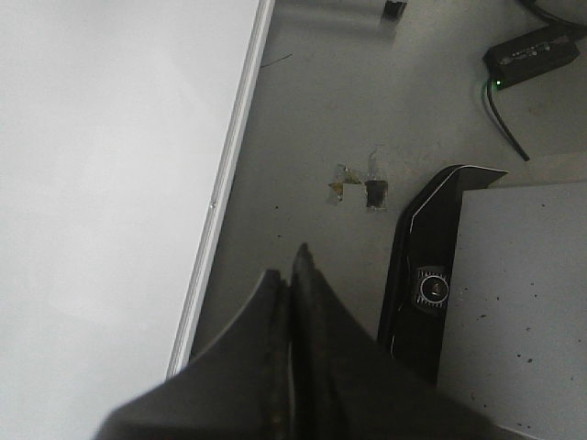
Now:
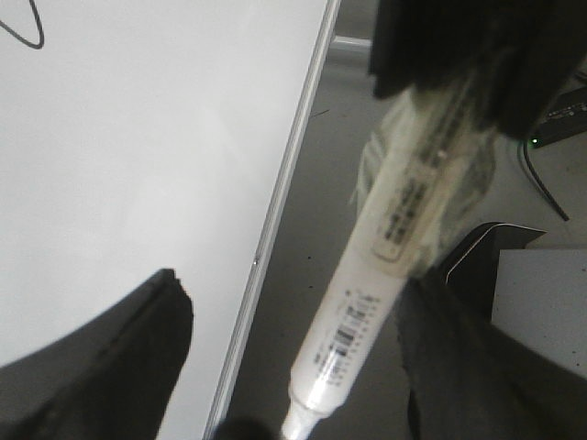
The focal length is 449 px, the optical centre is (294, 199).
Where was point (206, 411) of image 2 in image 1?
[168, 356]
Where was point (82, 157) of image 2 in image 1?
[3, 90]
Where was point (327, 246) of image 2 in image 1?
[295, 195]
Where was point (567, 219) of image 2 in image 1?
[527, 159]
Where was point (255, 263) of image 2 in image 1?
[211, 206]
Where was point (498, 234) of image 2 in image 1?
[462, 176]
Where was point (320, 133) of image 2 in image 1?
[284, 79]
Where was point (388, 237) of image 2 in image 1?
moved
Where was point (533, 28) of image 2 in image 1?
out of view
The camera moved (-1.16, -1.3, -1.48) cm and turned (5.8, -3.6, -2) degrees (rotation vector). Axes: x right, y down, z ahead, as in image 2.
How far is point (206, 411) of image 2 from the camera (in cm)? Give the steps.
In image 1: (168, 356)
Lens distortion: small
Without the rotation = (168, 356) rotated by (-5.8, 3.6, 2) degrees = (187, 402)
Disparity in x = 187 - 206 = -19 px
Pixels from centre = 187 - 294 = -107 px
Depth = (focal length × move right - pixels from centre × move ahead) / disparity = (449 × (-1.16) - (-107) × (-1.48)) / (-19) = (-520.84 - 158.36) / (-19) = -679.2 / (-19) = 35.7 cm
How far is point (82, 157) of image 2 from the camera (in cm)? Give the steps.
In image 1: (3, 90)
Lens distortion: small
Without the rotation = (3, 90) rotated by (-5.8, 3.6, 2) degrees = (50, 131)
Disparity in x = 50 - 82 = -32 px
Pixels from centre = 50 - 294 = -244 px
Depth = (focal length × move right - pixels from centre × move ahead) / disparity = (449 × (-1.16) - (-244) × (-1.48)) / (-32) = (-520.84 - 361.12) / (-32) = -881.96 / (-32) = 27.6 cm
